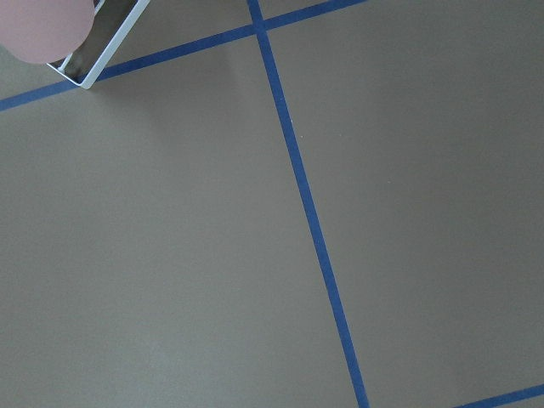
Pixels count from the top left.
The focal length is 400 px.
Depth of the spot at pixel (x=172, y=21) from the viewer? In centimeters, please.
Estimated at 36.6 centimeters.
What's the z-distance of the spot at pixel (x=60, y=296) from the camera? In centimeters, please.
Depth: 38.3 centimeters.
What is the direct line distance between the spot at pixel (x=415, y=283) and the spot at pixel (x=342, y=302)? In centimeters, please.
approx 7.1 centimeters
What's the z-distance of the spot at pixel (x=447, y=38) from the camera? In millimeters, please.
Approximately 360 millimeters.
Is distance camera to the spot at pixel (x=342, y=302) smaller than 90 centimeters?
yes
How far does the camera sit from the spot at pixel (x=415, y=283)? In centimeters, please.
It's about 37.3 centimeters away.
